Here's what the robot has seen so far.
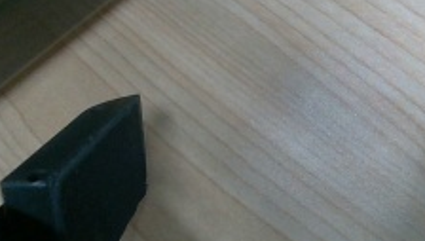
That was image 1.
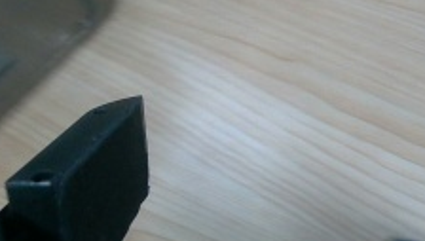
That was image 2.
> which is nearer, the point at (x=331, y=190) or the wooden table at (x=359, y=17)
the point at (x=331, y=190)
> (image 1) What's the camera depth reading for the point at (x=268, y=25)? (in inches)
4.7 in
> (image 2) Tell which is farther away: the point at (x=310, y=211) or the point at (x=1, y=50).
the point at (x=1, y=50)
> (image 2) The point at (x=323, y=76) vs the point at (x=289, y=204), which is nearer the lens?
the point at (x=289, y=204)
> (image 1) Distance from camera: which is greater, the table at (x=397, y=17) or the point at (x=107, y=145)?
the table at (x=397, y=17)
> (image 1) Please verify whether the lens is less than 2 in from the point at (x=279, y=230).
no
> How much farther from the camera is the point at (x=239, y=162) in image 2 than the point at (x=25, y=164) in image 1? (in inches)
5.4 in
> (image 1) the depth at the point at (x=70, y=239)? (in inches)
2.6 in
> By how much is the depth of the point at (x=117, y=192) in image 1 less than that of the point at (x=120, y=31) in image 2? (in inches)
7.2 in
